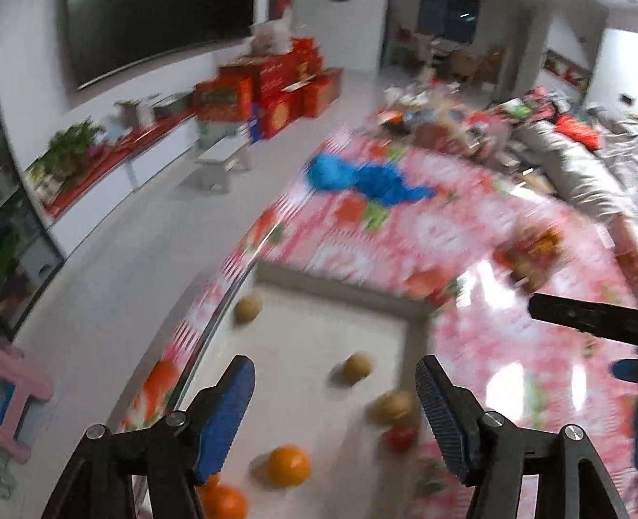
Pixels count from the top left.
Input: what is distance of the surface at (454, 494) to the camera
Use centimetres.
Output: 18.8 centimetres
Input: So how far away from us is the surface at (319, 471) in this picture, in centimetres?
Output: 20.9 centimetres
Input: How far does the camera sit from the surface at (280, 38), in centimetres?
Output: 180.6 centimetres
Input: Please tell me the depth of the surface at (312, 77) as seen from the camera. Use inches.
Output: 93.6 inches
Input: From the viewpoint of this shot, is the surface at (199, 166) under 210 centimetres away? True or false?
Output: true
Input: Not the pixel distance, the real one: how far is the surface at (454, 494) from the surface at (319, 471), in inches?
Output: 5.2 inches
